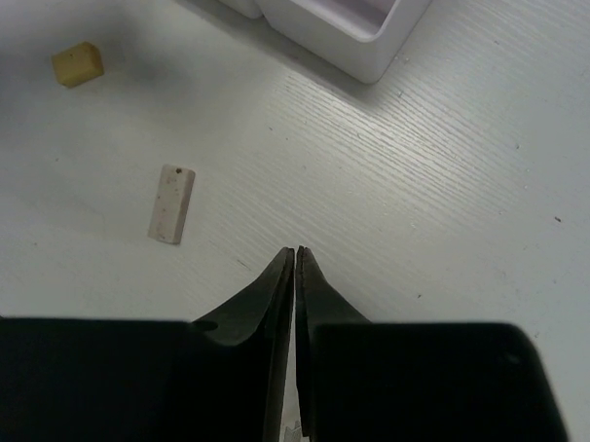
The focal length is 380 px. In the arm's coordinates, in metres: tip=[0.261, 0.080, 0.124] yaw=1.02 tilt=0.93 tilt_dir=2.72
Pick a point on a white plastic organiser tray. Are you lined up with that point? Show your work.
White plastic organiser tray: pixel (353, 18)
Where the gripper would land if lowered vertically: (330, 244)
Gap right in the image ≈ 0.016 m
Gap up in the image ≈ 0.153 m
Image right, in the arm's axes = (cos(yaw), sin(yaw)) = (cos(1.02), sin(1.02)) = (0.523, 0.852)
Image up, in the arm's axes = (-sin(yaw), cos(yaw)) = (-0.852, 0.523)
Move = gap right × image right + gap up × image up = 0.016 × (0.523, 0.852) + 0.153 × (-0.852, 0.523) = (-0.122, 0.094) m
Goal = tip + move = (0.261, 0.080) + (-0.122, 0.094) = (0.139, 0.174) m
Length of the move = √((-0.122)² + 0.094²) = 0.154 m
Lined up (within 0.02 m)? 0.154 ≥ 0.02, so no
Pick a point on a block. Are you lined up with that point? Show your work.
Block: pixel (79, 64)
Where the gripper would land if lowered vertically: (330, 244)
Gap right in the image ≈ -0.187 m
Gap up in the image ≈ 0.131 m
Image right, in the arm's axes = (cos(yaw), sin(yaw)) = (cos(1.02), sin(1.02)) = (0.523, 0.852)
Image up, in the arm's axes = (-sin(yaw), cos(yaw)) = (-0.852, 0.523)
Move = gap right × image right + gap up × image up = -0.187 × (0.523, 0.852) + 0.131 × (-0.852, 0.523) = (-0.209, -0.091) m
Goal = tip + move = (0.261, 0.080) + (-0.209, -0.091) = (0.052, -0.011) m
Length of the move = √((-0.209)² + (-0.091)²) = 0.228 m
Lined up (within 0.02 m)? 0.228 ≥ 0.02, so no
